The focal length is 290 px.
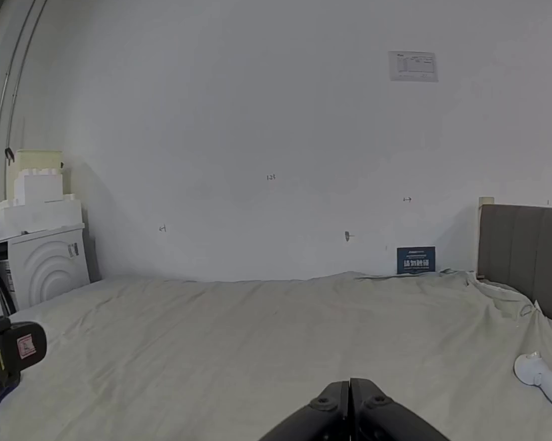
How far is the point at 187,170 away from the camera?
4.751ft

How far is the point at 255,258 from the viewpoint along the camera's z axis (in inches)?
53.43

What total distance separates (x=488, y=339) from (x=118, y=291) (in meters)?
1.435

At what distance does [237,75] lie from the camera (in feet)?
4.409

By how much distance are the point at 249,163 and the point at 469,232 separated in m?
1.058

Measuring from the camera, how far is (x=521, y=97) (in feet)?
3.058

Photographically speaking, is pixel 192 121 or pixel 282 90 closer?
pixel 282 90

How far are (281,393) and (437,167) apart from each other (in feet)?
3.594

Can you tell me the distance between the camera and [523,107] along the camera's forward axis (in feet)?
3.063

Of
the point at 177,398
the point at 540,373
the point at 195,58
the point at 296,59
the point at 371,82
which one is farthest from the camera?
the point at 195,58

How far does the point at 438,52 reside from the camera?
3.451 ft

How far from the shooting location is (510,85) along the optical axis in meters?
0.946

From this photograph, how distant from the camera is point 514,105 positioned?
95.0 centimetres

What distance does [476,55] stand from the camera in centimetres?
98.9

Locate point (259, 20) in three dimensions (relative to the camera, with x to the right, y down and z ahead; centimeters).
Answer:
(-15.6, -104.7, 129.9)

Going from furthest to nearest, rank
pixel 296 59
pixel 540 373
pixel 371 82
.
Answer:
pixel 296 59 → pixel 371 82 → pixel 540 373

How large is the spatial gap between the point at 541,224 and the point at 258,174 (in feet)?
3.713

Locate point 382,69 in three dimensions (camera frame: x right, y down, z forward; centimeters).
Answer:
(43.7, -70.6, 114.0)

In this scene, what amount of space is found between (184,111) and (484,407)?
5.433 feet

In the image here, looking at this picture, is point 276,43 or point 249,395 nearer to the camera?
point 249,395

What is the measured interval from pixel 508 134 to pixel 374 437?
1.441 m

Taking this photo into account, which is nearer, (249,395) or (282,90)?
(249,395)

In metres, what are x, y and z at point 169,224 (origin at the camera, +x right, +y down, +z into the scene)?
(-0.575, 0.009, 1.499)
